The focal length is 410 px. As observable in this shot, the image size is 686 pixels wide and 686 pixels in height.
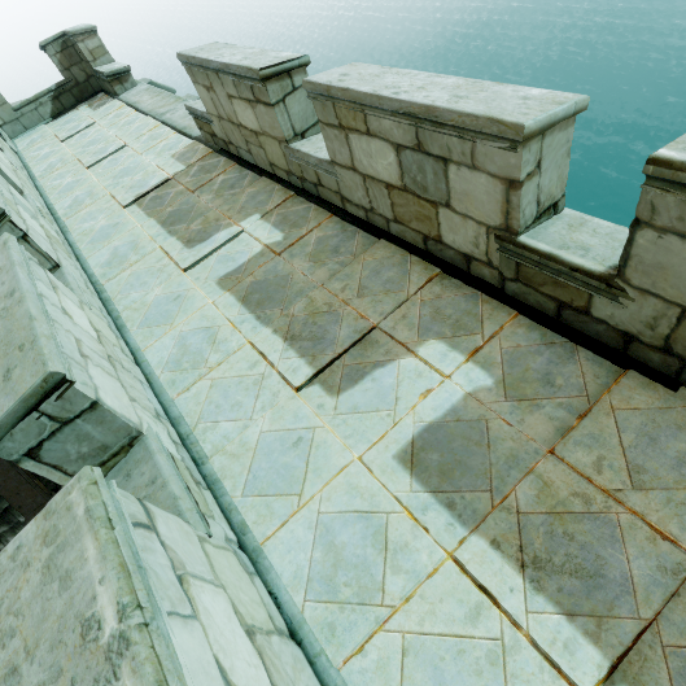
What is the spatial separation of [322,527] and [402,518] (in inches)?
21.3

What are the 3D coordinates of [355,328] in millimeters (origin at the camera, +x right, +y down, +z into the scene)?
(122, -119, 3724)

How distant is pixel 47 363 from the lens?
2.32m

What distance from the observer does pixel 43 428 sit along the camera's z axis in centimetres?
241

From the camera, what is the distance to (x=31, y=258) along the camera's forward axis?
369cm

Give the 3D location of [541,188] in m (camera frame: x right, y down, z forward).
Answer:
(1.37, -1.06, 2.88)

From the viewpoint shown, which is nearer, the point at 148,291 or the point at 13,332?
the point at 13,332

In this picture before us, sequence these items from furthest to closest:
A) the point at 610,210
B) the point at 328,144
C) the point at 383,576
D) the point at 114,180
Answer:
1. the point at 610,210
2. the point at 114,180
3. the point at 328,144
4. the point at 383,576

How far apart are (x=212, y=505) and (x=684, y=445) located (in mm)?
3023

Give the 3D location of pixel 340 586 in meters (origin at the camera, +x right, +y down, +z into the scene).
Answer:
(-0.01, 1.48, 2.43)

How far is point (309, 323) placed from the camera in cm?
394

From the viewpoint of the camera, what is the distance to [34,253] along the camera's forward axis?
4.60m

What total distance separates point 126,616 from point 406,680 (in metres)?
1.56

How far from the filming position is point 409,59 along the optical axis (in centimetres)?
7836

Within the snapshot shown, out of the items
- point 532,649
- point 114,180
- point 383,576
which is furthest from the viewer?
point 114,180

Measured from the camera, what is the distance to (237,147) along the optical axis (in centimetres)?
642

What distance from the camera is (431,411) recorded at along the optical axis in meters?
3.02

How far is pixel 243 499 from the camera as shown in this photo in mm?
2988

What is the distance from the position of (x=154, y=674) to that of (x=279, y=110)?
201 inches

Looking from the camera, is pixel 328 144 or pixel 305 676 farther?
pixel 328 144

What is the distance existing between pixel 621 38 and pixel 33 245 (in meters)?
91.3

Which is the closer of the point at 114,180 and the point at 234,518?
the point at 234,518

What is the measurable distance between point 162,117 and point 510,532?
9.92 m
